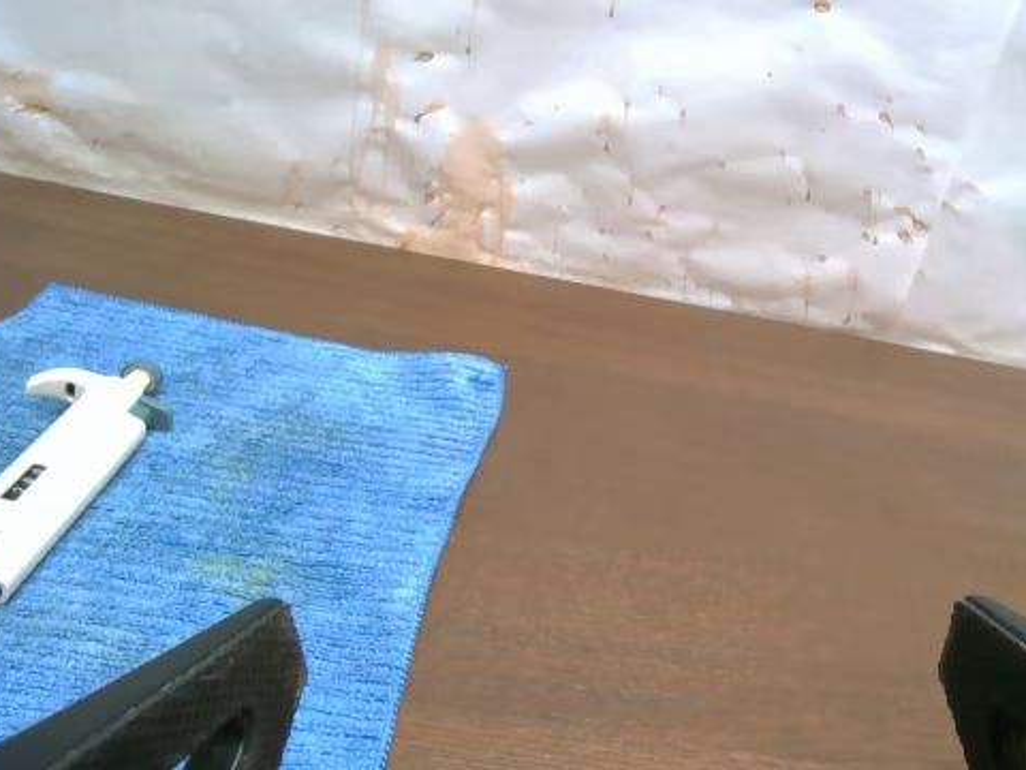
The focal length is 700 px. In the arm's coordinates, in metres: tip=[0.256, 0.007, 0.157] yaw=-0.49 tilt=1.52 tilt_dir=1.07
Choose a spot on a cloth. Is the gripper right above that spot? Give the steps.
Cloth: pixel (285, 501)
Spot straight below the gripper: below the picture
Gap right in the picture ≈ -0.135 m
Gap up in the picture ≈ 0.181 m
Picture right, in the arm's axes = (cos(yaw), sin(yaw)) = (cos(-0.49), sin(-0.49)) = (0.882, -0.471)
Picture up, in the arm's axes = (-sin(yaw), cos(yaw)) = (0.471, 0.882)
Move = gap right × picture right + gap up × picture up = -0.135 × (0.882, -0.471) + 0.181 × (0.471, 0.882) = (-0.034, 0.223) m
Goal = tip + move = (0.256, 0.007) + (-0.034, 0.223) = (0.222, 0.230) m
Length of the move = √((-0.034)² + 0.223²) = 0.226 m
Lined up (within 0.02 m)? 0.226 ≥ 0.02, so no
